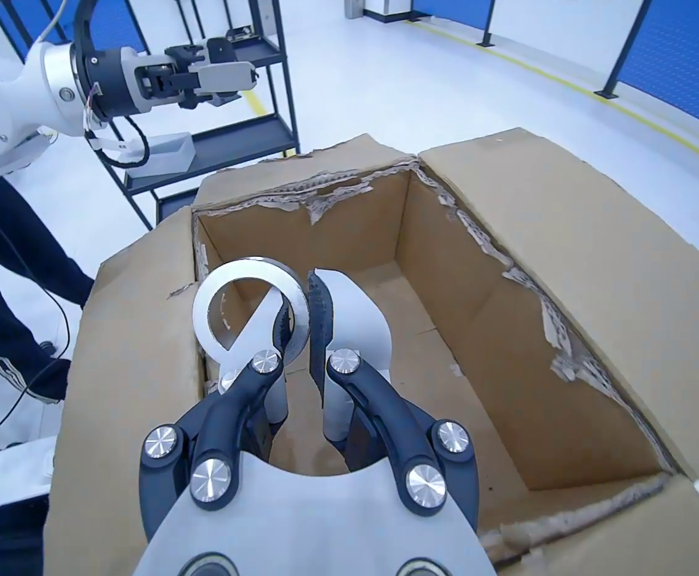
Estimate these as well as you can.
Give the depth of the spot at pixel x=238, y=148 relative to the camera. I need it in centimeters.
125.1 cm
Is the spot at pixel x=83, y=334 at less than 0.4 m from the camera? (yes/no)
yes
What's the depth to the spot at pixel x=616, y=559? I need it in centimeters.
12.2 cm
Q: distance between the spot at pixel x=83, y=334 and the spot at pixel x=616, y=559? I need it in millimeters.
361 mm
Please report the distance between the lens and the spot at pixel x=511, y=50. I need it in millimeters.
2691 mm
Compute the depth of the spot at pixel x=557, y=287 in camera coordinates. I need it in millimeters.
200 mm
